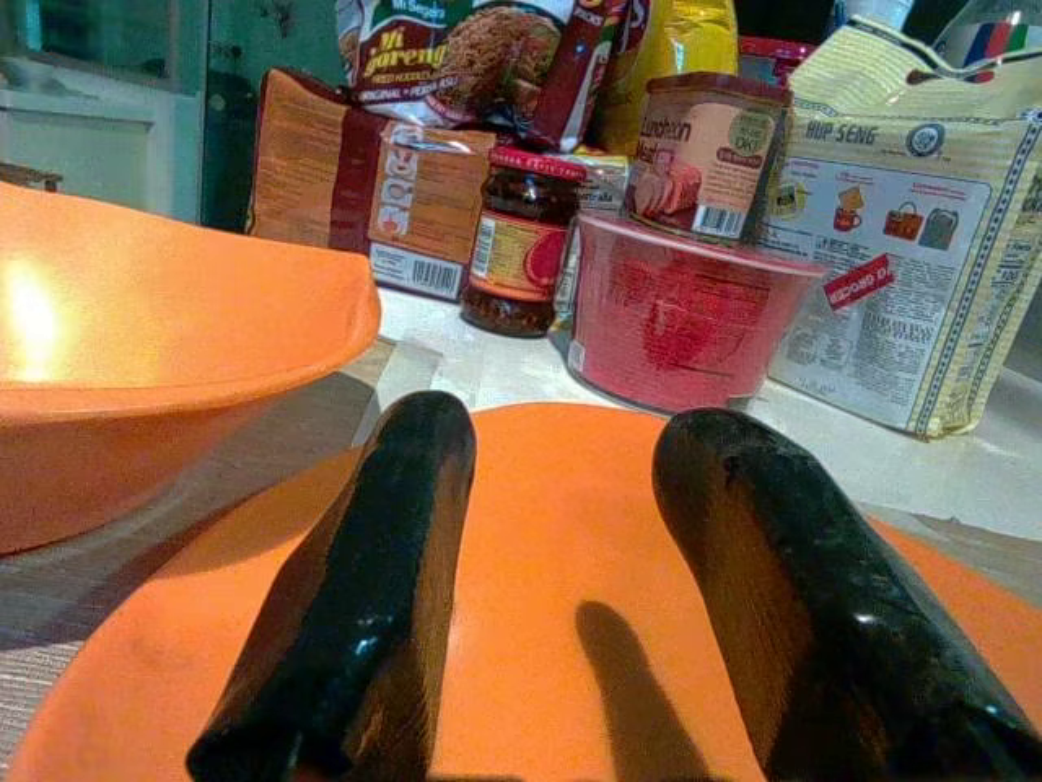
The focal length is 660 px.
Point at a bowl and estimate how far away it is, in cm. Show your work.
Position in the image: (681, 318)
Edge pixels: (576, 298), (776, 346)
Apparent size = √((776 − 576)² + (346 − 298)²) = 206 px
Real size ≈ 10.1 cm
Distance = focal length × real size ÷ apparent size = 660 × 10.1 ÷ 206 = 32.4 cm
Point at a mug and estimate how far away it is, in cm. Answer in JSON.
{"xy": [849, 220], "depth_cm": 37.5}
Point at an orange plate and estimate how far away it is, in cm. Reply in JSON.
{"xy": [583, 675], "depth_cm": 13.3}
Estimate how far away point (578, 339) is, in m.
0.346
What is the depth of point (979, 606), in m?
0.175
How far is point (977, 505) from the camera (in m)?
0.291
